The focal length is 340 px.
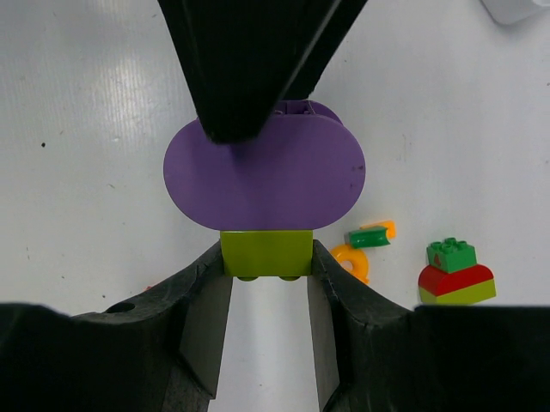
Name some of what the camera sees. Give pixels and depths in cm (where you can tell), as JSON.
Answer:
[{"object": "lime brick", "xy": [267, 252], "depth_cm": 12.3}, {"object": "orange ring", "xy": [352, 258]}]

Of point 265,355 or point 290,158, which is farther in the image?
point 265,355

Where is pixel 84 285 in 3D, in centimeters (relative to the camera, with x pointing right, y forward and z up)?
(-17.5, 29.7, -7.2)

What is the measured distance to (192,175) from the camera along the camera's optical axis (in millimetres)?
104

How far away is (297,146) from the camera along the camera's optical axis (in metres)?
0.100

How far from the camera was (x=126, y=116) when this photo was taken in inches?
11.27

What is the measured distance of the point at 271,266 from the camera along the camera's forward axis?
0.127 metres

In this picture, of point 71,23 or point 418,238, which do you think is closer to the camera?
point 71,23

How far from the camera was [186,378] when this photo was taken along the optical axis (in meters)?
0.078

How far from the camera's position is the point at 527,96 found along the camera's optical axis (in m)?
0.345

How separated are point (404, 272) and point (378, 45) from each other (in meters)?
0.224

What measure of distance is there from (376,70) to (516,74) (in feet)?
0.499

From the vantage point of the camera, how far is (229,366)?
32.7cm

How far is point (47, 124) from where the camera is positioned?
27.7 cm

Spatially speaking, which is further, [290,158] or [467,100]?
[467,100]

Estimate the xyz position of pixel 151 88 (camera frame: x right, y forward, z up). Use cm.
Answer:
(-11.1, 28.7, 9.9)

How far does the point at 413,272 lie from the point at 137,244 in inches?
10.69

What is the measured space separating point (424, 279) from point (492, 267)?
86 mm
